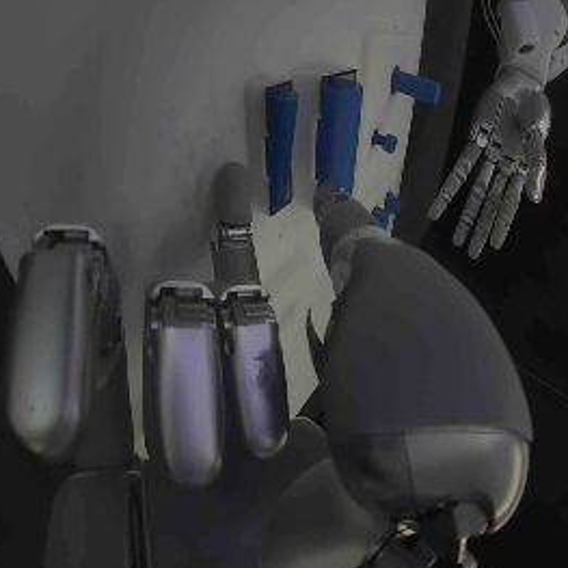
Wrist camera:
What's farther from the viewpoint: the surface at (415,152) or the surface at (111,26)?
the surface at (415,152)

The surface at (415,160) further away than the surface at (150,76)? True or false?
true

camera to the surface at (160,65) distance pls
Use cm. No need to be exact.
around 10 centimeters

